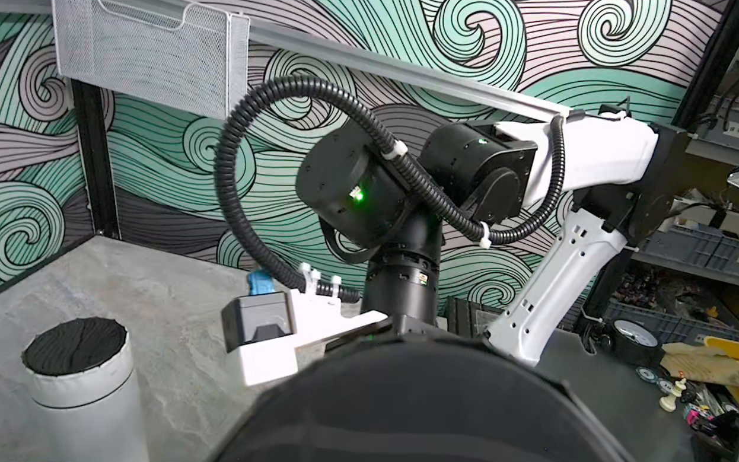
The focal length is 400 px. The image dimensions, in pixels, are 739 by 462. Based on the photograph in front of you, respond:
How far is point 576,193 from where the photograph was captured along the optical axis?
1.498ft

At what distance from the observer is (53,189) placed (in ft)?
2.610

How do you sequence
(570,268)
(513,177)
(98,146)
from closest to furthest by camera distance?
(513,177)
(570,268)
(98,146)

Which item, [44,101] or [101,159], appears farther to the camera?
[101,159]

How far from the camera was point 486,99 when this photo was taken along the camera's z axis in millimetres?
651

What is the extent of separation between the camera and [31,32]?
0.697 m

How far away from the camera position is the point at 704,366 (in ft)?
2.311

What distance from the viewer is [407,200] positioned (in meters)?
0.282

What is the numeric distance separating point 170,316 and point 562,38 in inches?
29.92

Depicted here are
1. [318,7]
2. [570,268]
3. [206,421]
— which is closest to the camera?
[570,268]

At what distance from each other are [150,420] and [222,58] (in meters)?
0.480

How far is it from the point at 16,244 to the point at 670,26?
111.1cm

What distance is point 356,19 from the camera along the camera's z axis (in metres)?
0.671

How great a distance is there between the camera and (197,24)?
624 millimetres

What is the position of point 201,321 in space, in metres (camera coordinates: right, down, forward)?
(-0.270, 0.141, 0.693)

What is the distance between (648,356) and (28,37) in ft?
3.831

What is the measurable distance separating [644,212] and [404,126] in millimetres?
428

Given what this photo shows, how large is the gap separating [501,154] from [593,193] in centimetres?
22.1

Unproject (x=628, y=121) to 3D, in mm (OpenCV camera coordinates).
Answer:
(264, -104, 379)

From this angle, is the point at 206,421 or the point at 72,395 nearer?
the point at 72,395

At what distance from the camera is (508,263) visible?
0.773m

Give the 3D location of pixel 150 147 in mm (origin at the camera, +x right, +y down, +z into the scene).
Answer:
(-411, -147, 829)

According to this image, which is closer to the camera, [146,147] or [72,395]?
[72,395]
